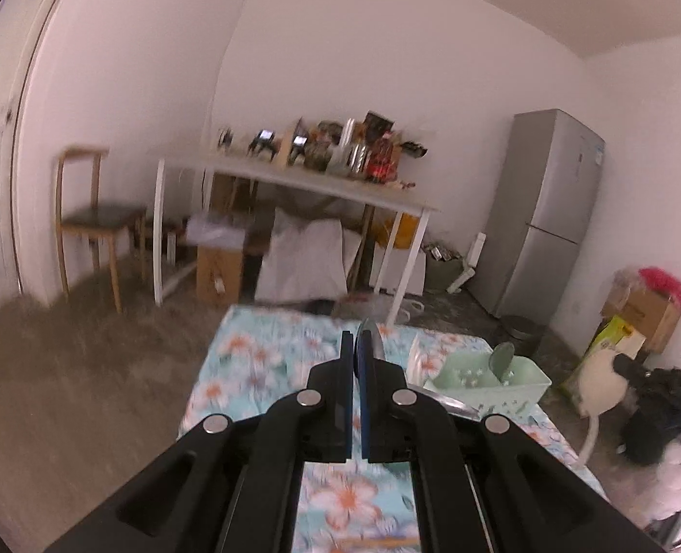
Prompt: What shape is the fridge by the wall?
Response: A tall rectangular box

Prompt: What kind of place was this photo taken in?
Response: It is an indoor room with pale walls and a bare grey-brown floor.

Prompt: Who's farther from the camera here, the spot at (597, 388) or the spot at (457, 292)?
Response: The spot at (457, 292).

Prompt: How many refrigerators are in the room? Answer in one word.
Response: One

